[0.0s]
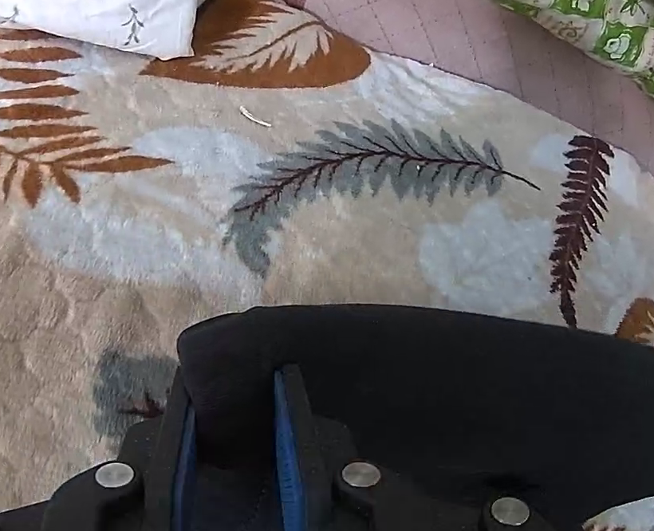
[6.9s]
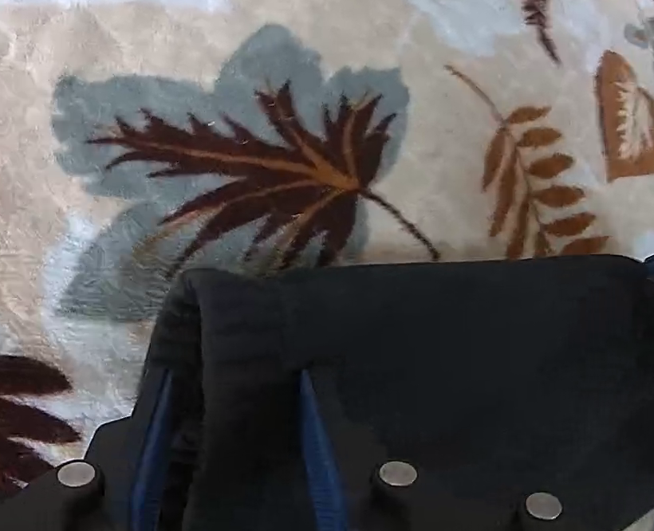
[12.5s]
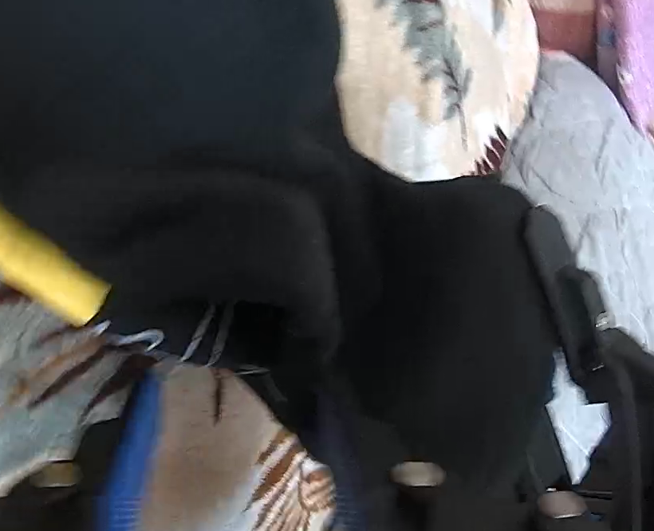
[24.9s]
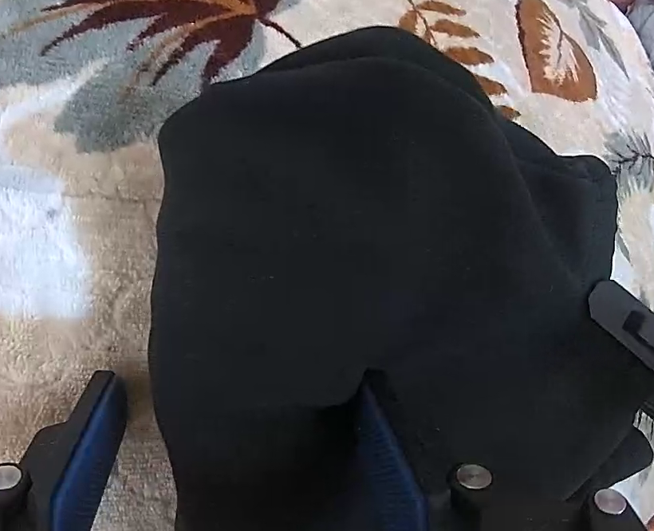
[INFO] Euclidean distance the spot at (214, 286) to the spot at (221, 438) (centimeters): 3.4
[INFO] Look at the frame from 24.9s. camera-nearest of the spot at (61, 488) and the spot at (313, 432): spot at (61, 488)
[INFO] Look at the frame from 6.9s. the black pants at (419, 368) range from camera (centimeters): 15.9
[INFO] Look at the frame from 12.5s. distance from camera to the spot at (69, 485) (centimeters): 7.4
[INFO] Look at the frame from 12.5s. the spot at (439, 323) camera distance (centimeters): 13.4
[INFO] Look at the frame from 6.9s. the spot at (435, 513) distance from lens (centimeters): 6.9
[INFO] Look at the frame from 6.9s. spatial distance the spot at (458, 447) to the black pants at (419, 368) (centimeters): 3.4
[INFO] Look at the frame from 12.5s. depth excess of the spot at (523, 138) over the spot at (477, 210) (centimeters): 31.9
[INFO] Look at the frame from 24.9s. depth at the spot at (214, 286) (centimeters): 10.5
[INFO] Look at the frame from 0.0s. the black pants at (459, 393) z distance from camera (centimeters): 13.3
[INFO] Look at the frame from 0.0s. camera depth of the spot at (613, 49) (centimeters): 29.9
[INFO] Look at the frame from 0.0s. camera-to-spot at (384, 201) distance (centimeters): 30.0
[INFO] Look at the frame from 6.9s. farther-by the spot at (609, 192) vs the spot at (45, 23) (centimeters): 14.1
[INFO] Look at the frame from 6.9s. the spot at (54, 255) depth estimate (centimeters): 13.7
